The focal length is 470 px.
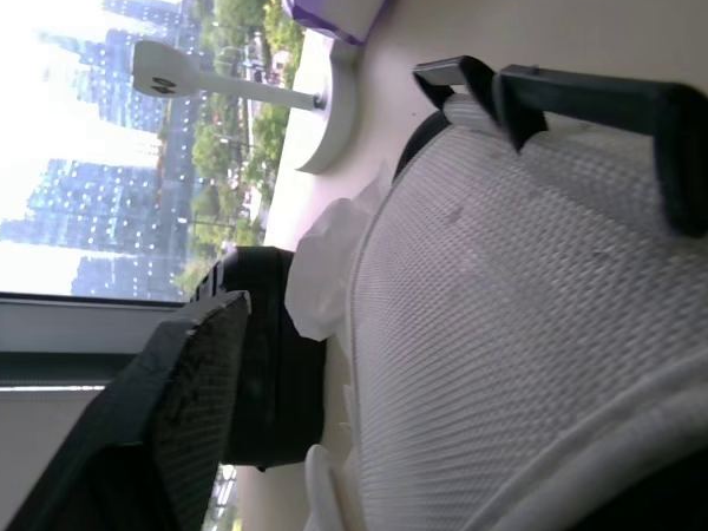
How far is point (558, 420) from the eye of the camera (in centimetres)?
6.9

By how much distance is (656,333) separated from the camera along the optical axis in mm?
59

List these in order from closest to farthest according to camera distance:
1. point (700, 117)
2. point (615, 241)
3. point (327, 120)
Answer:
point (700, 117) < point (615, 241) < point (327, 120)

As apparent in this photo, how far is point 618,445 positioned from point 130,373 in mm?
65

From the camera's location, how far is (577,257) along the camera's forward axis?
0.247ft

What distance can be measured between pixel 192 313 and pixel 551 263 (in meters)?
0.065

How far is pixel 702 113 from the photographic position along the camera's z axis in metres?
0.050

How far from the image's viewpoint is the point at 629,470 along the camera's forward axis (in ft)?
0.175

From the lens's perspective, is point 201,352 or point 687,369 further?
point 201,352

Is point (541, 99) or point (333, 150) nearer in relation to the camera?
point (541, 99)

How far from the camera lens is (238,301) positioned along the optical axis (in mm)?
104

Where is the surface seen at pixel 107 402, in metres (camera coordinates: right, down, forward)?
(-0.033, 0.018, 0.062)

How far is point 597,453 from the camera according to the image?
5.5cm

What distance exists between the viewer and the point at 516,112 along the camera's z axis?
0.281 ft

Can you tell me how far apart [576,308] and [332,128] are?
1.042 feet

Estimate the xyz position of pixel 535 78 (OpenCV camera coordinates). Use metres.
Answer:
(0.029, -0.030, 0.074)

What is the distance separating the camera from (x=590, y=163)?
73 mm

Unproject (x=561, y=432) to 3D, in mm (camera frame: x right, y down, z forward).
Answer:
(30, 24, 66)

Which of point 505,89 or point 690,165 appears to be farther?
point 505,89

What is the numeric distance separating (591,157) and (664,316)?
0.092 ft

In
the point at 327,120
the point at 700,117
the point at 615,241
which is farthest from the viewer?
the point at 327,120
